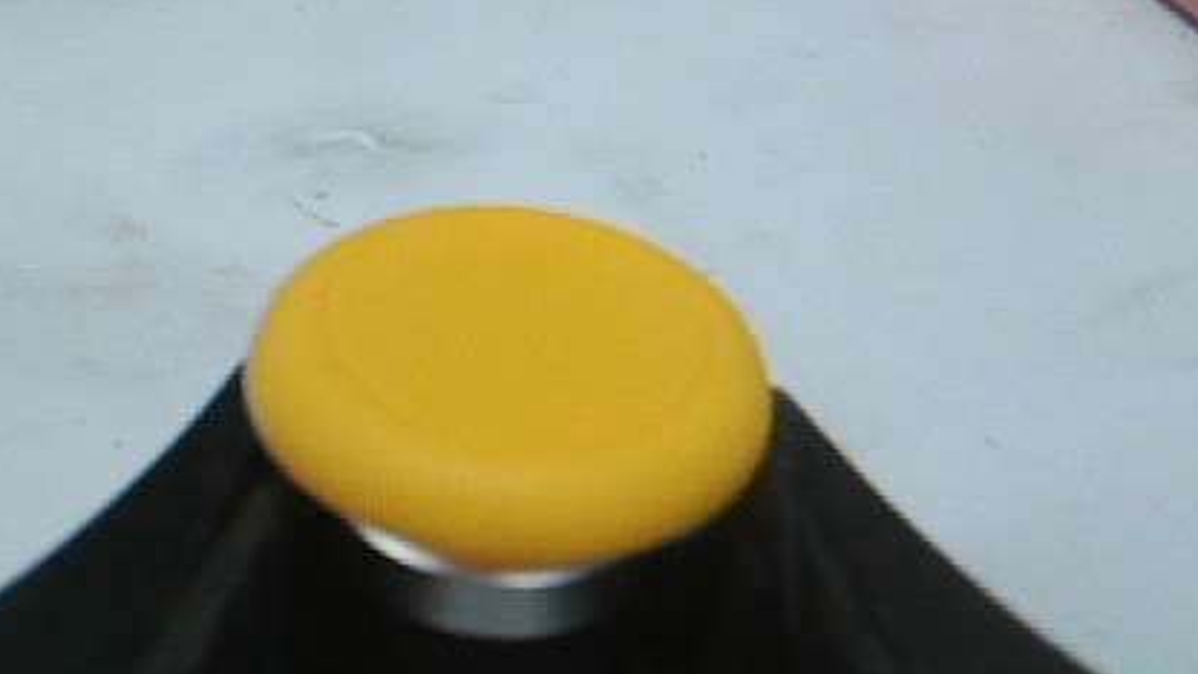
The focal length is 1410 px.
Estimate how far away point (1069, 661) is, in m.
0.08
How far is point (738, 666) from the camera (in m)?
0.10
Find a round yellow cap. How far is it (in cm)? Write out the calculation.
Position in the image: (505, 378)
Opposite edges: (246, 388), (770, 388)
Apparent size = 770 − 246 = 524 px
True size ≈ 3.9 cm
Depth = focal length × true size / apparent size = 1410 × 3.9 / 524 = 10.5 cm
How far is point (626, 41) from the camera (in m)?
0.28
